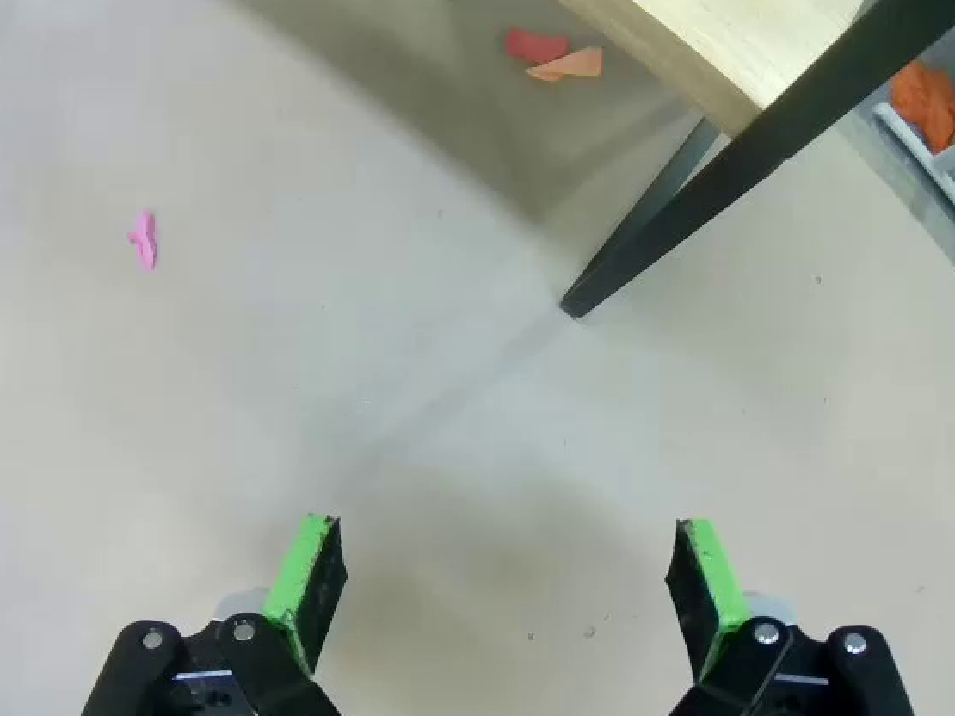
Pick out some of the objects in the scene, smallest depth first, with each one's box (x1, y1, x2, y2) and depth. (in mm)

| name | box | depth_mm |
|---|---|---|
| pink plastic piece | [129, 210, 157, 270] | 252 |
| red paper piece | [506, 28, 570, 65] | 286 |
| orange paper piece | [527, 46, 602, 83] | 288 |

